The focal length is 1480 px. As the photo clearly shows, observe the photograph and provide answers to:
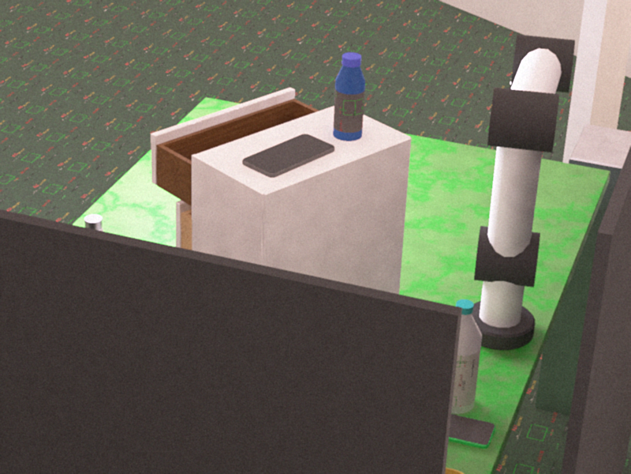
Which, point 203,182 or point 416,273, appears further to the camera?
point 416,273

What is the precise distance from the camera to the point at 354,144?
7.779ft

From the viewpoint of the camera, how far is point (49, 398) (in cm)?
206.2

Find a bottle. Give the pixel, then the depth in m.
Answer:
(349, 99), 2.346 m

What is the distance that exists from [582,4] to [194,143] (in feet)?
12.963

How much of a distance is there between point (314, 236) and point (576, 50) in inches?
160.97

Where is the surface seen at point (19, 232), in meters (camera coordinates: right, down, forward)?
(-0.390, -0.006, 1.944)

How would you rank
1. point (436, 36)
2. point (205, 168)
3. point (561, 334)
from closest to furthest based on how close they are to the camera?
1. point (205, 168)
2. point (561, 334)
3. point (436, 36)

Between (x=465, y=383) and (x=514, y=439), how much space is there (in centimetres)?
134.1

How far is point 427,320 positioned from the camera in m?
1.794

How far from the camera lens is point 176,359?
1.953 meters

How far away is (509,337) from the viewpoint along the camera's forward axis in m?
2.756

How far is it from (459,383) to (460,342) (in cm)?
8.3

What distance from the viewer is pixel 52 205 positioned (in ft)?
15.972

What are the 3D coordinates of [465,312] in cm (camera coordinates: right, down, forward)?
(25.6, 12.8, 251.2)

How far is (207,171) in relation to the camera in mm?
2295

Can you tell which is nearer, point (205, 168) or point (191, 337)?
point (191, 337)

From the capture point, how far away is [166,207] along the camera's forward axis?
3214 mm
